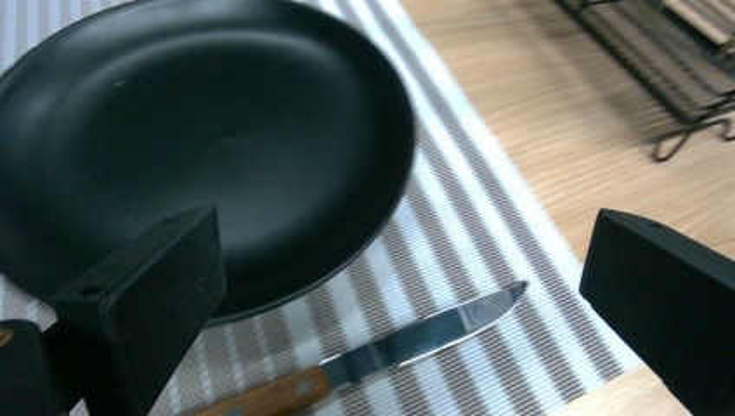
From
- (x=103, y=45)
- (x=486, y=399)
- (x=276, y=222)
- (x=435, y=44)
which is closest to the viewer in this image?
(x=486, y=399)

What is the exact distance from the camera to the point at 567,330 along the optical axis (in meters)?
0.179

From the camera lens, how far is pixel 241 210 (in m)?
0.190

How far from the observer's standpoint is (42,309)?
6.41 inches

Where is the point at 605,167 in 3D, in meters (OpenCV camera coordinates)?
(0.147, -0.025, 0.231)

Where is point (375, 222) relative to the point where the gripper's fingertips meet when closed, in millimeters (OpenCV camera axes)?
(-6, -1, 58)

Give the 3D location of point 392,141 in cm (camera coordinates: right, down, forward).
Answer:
(1.3, -3.6, 20.3)

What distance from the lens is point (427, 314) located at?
17.7cm

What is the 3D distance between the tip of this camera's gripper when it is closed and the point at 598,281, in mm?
53

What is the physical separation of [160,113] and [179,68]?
0.117 ft

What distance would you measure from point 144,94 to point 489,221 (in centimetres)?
21.0

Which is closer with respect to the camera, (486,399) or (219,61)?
(486,399)

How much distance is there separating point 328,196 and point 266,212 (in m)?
0.033

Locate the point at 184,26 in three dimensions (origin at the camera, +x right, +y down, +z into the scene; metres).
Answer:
(-0.116, -0.115, 0.237)

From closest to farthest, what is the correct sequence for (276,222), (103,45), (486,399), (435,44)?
(486,399)
(276,222)
(103,45)
(435,44)

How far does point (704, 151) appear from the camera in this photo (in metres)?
0.245

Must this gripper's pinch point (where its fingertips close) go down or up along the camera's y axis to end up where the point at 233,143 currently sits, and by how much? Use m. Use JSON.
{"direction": "up", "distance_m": 0.044}

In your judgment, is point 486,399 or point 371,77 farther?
point 371,77

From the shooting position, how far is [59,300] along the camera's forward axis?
2.08 inches

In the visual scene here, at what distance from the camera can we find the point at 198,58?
0.769 feet

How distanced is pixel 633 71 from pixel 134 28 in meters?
0.307

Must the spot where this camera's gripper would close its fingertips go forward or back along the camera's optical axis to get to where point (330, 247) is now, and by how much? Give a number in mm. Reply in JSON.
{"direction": "forward", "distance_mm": 61}

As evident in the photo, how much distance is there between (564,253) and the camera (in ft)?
0.653

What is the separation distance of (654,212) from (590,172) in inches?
1.62

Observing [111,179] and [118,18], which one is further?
[118,18]

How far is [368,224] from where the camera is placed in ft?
0.569

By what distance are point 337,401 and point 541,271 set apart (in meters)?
0.119
